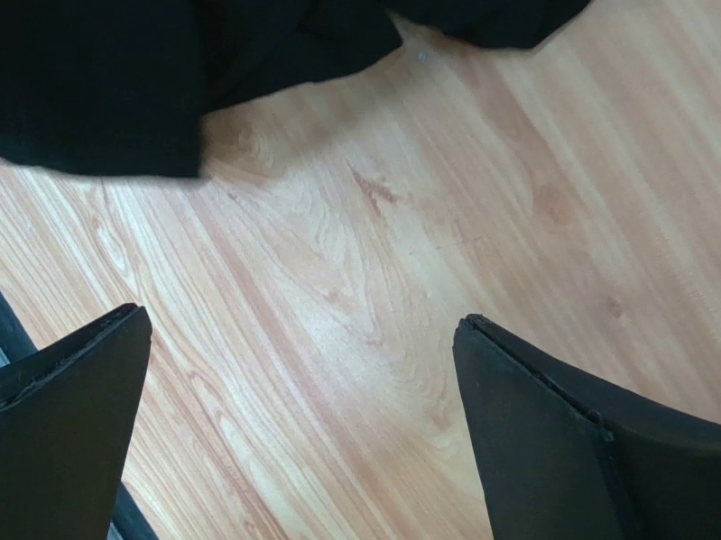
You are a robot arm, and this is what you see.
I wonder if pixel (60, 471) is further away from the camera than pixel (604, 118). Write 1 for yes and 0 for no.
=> 0
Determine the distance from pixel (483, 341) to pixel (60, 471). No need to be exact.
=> 0.09 m
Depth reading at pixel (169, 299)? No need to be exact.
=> 0.29 m
